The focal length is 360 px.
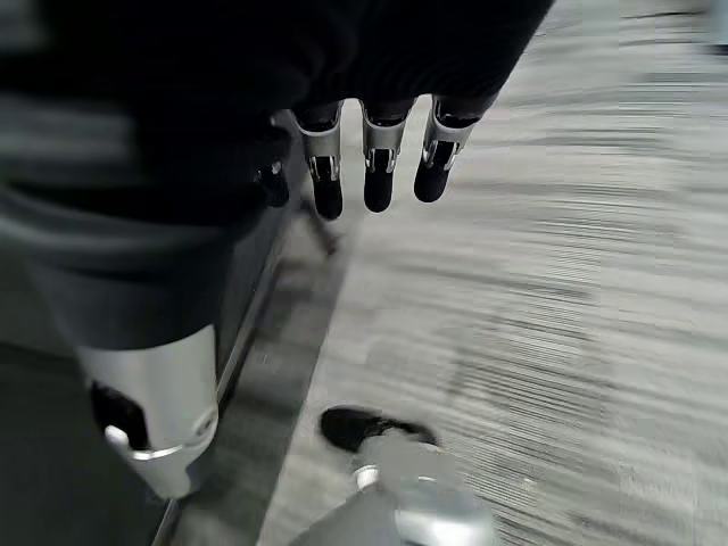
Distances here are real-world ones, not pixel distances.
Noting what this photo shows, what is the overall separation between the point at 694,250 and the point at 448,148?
683 millimetres

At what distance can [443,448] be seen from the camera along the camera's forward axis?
567mm

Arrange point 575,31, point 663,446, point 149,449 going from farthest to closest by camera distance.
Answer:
point 575,31 → point 663,446 → point 149,449

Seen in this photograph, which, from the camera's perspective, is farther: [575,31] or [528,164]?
[575,31]

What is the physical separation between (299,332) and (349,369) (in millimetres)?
133

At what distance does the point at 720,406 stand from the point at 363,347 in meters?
0.52

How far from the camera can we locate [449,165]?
0.16 metres

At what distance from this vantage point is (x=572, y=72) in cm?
80.7

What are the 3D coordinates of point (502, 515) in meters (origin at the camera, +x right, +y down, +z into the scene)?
(0.222, 0.322, 0.511)

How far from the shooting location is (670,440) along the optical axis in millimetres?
490

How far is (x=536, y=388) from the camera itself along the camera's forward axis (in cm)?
56.3

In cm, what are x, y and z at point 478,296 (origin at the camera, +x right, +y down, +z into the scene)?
(23.9, 1.2, 64.8)

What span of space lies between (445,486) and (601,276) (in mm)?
489

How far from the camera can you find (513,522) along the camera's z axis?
1.658ft

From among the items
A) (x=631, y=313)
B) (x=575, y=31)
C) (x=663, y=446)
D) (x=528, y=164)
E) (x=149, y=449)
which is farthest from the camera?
(x=575, y=31)

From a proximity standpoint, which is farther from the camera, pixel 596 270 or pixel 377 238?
pixel 377 238

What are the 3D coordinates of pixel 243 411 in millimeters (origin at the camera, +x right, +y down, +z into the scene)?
(-195, 233, 687)

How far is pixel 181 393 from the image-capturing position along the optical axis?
0.08 m

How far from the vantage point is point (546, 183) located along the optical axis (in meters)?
0.70

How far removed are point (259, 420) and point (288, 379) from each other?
0.291ft

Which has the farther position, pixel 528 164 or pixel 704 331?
pixel 528 164

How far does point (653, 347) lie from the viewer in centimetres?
54.1
